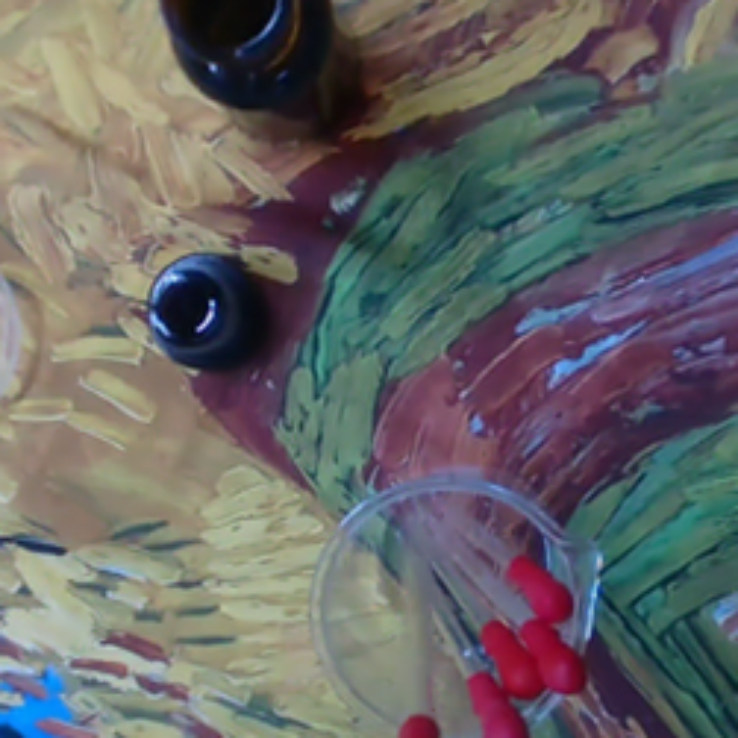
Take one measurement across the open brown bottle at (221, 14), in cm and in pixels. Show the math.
Actual span ≈ 5.8 cm
Endpoints: (159, 3), (335, 36)
Span in pixels = sqrt((335 - 159)^2 + (36 - 3)^2) = 179 px
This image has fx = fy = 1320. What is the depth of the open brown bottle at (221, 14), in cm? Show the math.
Depth = focal length * actual span / span in pixels = 1320 * 5.8 / 179 = 42.8 cm
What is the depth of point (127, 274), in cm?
51.5
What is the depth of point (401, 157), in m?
0.506
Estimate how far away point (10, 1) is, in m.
0.512
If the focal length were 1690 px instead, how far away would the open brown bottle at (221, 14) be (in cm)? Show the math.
Depth = focal length * actual span / span in pixels = 1690 * 5.8 / 179 = 54.8 cm
